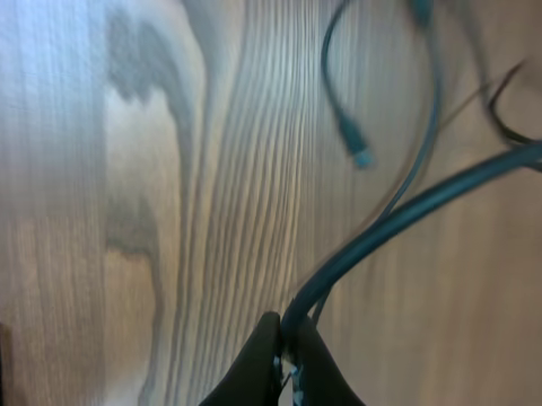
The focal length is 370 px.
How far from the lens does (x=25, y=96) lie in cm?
28.2

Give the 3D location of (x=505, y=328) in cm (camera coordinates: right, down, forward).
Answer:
(20.4, 11.0, 30.5)

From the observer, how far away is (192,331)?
1.007 feet

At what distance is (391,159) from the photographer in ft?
0.935

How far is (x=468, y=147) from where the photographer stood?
0.283 m

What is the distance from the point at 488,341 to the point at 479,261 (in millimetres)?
74

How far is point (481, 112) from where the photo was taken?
279 millimetres

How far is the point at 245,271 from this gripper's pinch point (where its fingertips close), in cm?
20.7

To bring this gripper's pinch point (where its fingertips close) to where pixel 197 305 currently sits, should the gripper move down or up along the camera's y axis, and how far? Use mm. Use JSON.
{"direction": "down", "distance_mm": 50}

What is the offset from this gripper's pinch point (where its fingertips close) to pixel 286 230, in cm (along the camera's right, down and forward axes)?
(0.9, -1.2, 19.9)

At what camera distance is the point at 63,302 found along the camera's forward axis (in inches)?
11.99

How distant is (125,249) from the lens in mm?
298

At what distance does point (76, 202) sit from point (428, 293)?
29.5cm

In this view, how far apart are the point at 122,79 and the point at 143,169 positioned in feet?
0.225

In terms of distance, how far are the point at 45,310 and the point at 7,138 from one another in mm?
140

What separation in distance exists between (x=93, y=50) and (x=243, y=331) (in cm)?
24.7

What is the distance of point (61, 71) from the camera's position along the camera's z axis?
0.279 metres

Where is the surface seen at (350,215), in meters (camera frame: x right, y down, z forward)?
(0.064, 0.010, 0.292)

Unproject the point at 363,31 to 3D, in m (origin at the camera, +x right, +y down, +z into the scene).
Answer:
(0.070, -0.130, 0.272)

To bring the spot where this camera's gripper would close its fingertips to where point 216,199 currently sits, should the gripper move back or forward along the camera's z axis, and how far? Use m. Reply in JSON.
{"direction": "forward", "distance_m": 0.196}

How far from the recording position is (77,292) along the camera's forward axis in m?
0.303

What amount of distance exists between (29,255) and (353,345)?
274 mm

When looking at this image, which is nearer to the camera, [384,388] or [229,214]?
[229,214]

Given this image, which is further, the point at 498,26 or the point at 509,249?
the point at 509,249
